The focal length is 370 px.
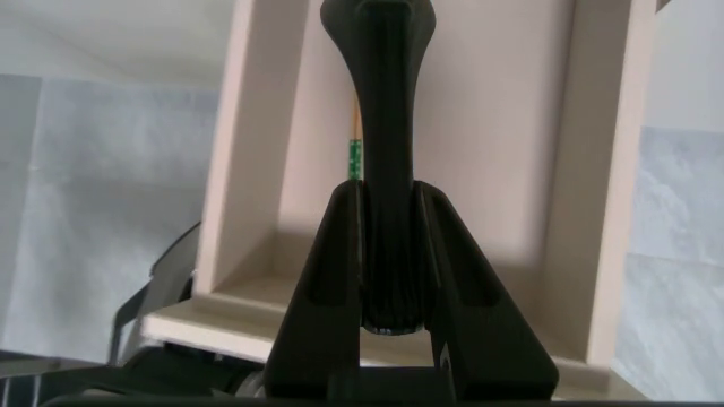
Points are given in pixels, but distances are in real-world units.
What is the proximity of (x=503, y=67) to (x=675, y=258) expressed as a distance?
56.3cm

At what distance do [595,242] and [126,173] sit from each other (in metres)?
0.976

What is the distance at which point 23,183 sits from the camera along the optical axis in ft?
3.017

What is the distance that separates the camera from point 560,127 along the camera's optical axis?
0.391 metres

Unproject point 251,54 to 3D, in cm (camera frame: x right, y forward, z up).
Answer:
(-10.1, 34.2, 13.7)

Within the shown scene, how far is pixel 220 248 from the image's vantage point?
0.330 metres

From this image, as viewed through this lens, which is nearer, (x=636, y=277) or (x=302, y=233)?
(x=302, y=233)

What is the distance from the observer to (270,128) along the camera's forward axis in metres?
0.404

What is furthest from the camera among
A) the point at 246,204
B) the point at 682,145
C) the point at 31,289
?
the point at 31,289

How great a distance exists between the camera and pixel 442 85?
1.383ft

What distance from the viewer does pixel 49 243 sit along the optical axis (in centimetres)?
92.3

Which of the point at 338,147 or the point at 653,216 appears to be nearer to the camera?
the point at 338,147

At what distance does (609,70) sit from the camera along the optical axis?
11.27 inches

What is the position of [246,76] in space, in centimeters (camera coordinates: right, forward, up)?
(-10.4, 33.7, 11.5)

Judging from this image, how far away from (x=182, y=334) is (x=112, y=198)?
31.24 inches

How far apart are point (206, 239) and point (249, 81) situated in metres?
0.149

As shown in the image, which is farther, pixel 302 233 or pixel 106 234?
pixel 106 234

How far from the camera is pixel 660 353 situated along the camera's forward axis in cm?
68.9

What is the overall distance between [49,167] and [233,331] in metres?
0.966

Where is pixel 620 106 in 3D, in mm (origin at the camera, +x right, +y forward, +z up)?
(184, 260, 68)

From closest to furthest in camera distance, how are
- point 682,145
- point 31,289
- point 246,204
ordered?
point 246,204 < point 682,145 < point 31,289

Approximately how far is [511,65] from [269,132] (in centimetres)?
27.6

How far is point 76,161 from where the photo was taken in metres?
0.914
